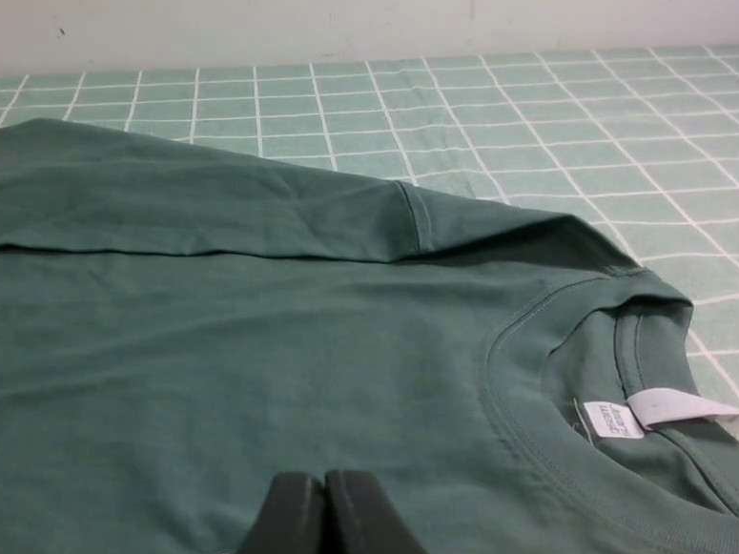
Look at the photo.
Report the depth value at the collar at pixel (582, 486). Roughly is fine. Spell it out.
three hundred thirty millimetres
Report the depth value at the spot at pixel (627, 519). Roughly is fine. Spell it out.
three hundred eighteen millimetres
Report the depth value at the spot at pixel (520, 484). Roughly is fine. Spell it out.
three hundred thirty-one millimetres
